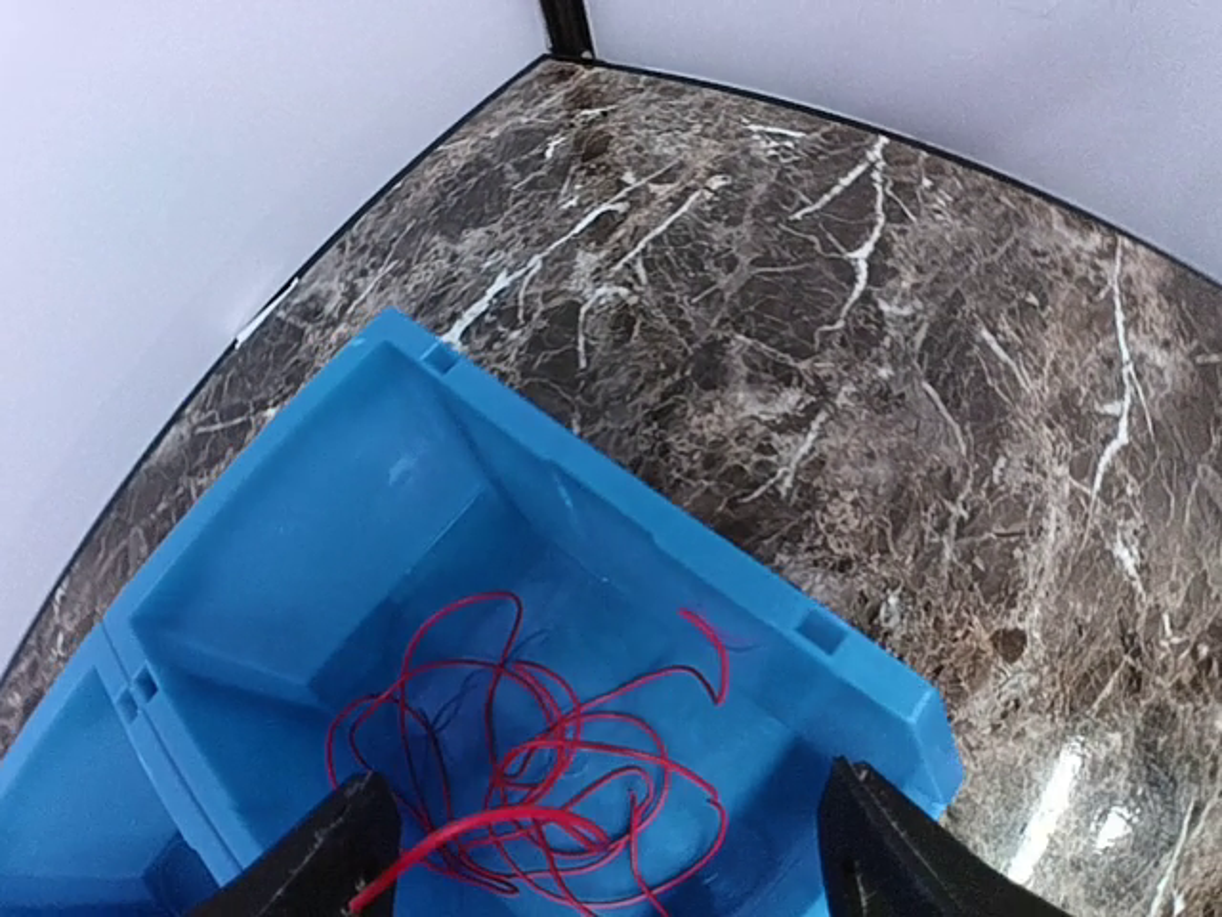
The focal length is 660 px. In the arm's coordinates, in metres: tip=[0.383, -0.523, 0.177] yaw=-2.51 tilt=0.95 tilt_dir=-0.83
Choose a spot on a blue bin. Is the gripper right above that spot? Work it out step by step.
Blue bin: at (409, 488)
Where the gripper would land: (675, 805)
Gap right in the picture ≈ -0.096 m
Gap up in the picture ≈ 0.121 m
Picture right, in the arm's axes = (cos(yaw), sin(yaw)) = (cos(-2.51), sin(-2.51)) = (-0.807, -0.590)
Picture up, in the arm's axes = (-sin(yaw), cos(yaw)) = (0.590, -0.807)
Move = gap right × picture right + gap up × picture up = -0.096 × (-0.807, -0.590) + 0.121 × (0.590, -0.807) = (0.149, -0.041) m
New position = tip + move = (0.383, -0.523) + (0.149, -0.041) = (0.532, -0.564) m
Length of the move = √(0.149² + (-0.041)²) = 0.155 m
Lined up (within 0.02 m)? 0.155 ≥ 0.02, so no
